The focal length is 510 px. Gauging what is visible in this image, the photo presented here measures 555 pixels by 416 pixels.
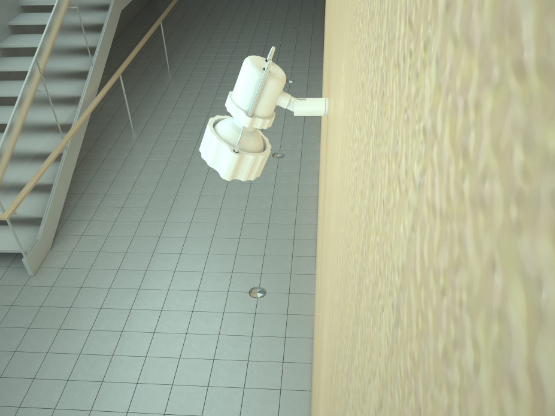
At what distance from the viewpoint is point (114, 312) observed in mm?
5117

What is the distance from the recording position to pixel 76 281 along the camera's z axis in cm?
556

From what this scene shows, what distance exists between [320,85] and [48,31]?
4.98 m

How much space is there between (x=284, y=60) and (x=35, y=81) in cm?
610

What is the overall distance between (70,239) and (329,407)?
650cm

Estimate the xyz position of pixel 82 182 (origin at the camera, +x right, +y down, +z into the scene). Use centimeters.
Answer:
(-271, -33, 742)

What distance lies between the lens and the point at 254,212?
665 cm

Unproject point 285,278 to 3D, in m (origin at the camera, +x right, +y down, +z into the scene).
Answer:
(0.09, 0.74, 5.52)

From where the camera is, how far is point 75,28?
23.9ft

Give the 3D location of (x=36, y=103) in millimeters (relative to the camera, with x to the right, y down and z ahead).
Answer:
(-2676, -1113, 6153)

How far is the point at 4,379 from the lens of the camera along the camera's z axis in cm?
436

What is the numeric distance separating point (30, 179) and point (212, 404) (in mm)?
3262

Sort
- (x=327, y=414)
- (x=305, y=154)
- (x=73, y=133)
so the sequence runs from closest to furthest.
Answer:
(x=327, y=414) → (x=73, y=133) → (x=305, y=154)

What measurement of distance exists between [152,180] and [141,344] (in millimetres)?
3187

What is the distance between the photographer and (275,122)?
8912 mm

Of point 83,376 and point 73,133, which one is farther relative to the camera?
point 73,133

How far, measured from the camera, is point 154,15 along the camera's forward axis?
47.6 ft

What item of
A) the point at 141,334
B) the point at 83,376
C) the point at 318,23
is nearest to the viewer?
the point at 83,376

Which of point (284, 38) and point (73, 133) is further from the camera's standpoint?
point (284, 38)

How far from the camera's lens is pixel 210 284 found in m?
5.46

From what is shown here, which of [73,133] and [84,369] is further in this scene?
[73,133]

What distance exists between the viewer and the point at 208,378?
4.32 meters

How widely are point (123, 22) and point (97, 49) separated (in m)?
6.02
